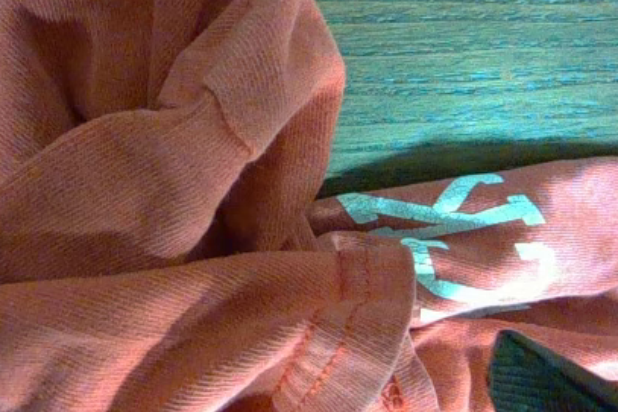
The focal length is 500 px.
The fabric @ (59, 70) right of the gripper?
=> No.
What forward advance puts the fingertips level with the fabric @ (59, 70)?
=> 3.6 centimetres.
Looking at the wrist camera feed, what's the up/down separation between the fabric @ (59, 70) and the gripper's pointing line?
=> 4.7 centimetres up.
